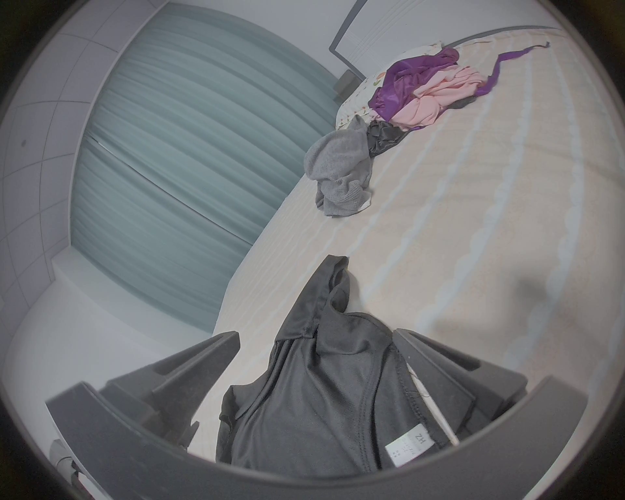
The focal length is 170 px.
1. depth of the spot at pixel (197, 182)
It's 1244 mm away.
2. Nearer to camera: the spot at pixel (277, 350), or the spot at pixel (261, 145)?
The spot at pixel (277, 350), it seems.
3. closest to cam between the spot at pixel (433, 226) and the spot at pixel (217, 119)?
The closer one is the spot at pixel (433, 226).
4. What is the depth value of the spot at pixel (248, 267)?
I'd say 925 mm.
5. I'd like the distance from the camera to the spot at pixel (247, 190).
Its depth is about 1374 mm.
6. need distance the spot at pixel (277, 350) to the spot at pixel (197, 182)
I'd say 1571 mm.
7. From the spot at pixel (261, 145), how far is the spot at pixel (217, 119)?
Estimated: 443 mm.
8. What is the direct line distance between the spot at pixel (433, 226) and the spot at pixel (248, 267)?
Estimated: 918 mm.
